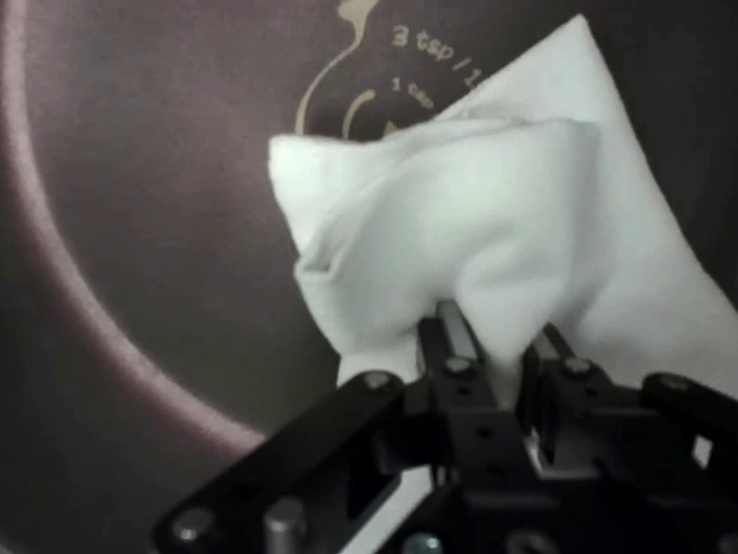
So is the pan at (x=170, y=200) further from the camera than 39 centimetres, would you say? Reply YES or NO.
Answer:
NO
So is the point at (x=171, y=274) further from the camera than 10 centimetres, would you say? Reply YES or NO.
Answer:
YES
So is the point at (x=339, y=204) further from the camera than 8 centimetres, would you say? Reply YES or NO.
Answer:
YES
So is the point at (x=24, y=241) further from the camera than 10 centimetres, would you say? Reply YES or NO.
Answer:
YES
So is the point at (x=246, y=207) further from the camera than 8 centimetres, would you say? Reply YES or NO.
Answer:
YES
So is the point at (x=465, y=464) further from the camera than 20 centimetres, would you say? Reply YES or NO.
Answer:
NO
